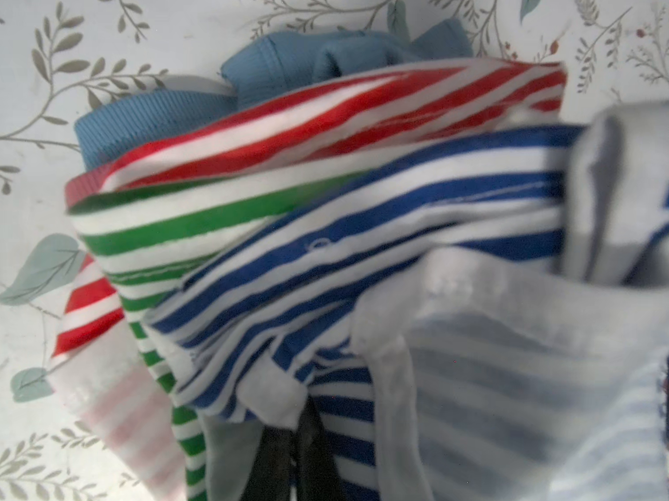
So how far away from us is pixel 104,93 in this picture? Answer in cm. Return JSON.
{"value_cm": 10.0}
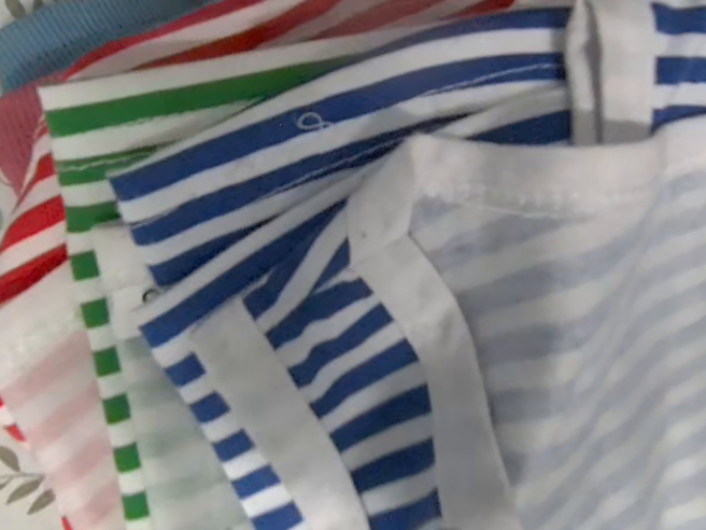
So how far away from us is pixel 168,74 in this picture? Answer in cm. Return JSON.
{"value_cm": 14.3}
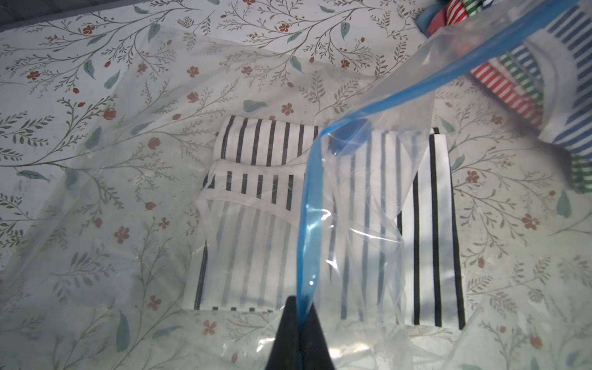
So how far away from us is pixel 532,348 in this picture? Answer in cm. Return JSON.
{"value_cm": 21.0}
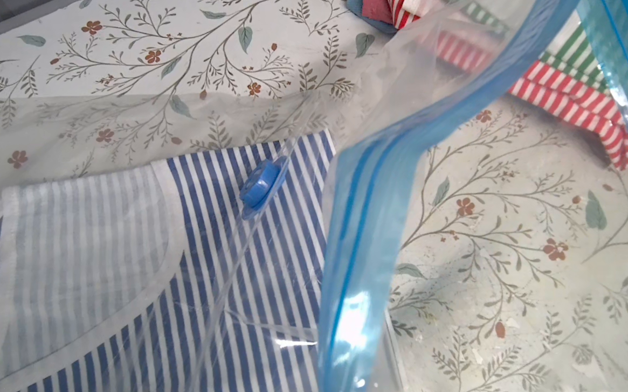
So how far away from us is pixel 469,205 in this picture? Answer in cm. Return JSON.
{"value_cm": 30.1}
